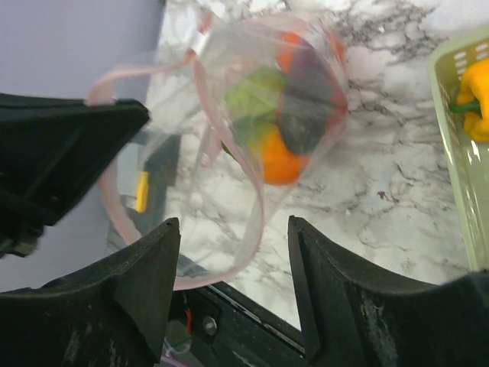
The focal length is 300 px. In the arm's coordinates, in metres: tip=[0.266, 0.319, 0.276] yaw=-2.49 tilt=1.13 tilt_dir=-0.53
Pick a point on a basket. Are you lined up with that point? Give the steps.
Basket: at (467, 157)
Spot straight below the gripper: (380, 221)
Gap right in the image ~ 0.089 m
Gap up in the image ~ 0.063 m
Image right, in the arm's axes = (cos(yaw), sin(yaw)) = (cos(-2.49), sin(-2.49)) = (-0.795, -0.606)
Image up, in the arm's axes = (-sin(yaw), cos(yaw)) = (0.606, -0.795)
Move = gap right * image right + gap up * image up = 0.089 * (-0.795, -0.606) + 0.063 * (0.606, -0.795) = (-0.033, -0.104) m
Goal = tip + move = (0.266, 0.319) + (-0.033, -0.104) = (0.233, 0.215) m
Length of the move = sqrt((-0.033)**2 + (-0.104)**2) = 0.109 m
Lined up (within 0.02 m)? 0.109 >= 0.02, so no
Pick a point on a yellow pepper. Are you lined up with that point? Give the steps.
Yellow pepper: at (474, 84)
Spot straight below the gripper: (380, 221)
Gap right in the image ~ 0.101 m
Gap up in the image ~ 0.111 m
Image right, in the arm's axes = (cos(yaw), sin(yaw)) = (cos(-2.49), sin(-2.49)) = (-0.795, -0.606)
Image up, in the arm's axes = (-sin(yaw), cos(yaw)) = (0.606, -0.795)
Move = gap right * image right + gap up * image up = 0.101 * (-0.795, -0.606) + 0.111 * (0.606, -0.795) = (-0.013, -0.149) m
Goal = tip + move = (0.266, 0.319) + (-0.013, -0.149) = (0.253, 0.170) m
Length of the move = sqrt((-0.013)**2 + (-0.149)**2) = 0.150 m
Lined up (within 0.02 m)? 0.150 >= 0.02, so no
